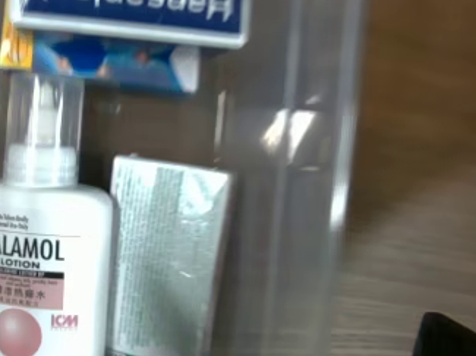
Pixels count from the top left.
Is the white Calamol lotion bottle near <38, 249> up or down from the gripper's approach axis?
For pointing at the white Calamol lotion bottle near <38, 249>, the required vertical shift in the tool frame is down.

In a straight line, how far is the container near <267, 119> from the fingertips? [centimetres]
The distance separating the container near <267, 119> from the fingertips is 17.3 cm.

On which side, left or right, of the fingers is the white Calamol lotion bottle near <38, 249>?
The white Calamol lotion bottle near <38, 249> is positioned to the gripper's left.

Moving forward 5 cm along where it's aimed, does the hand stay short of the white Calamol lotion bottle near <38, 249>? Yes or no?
Yes.

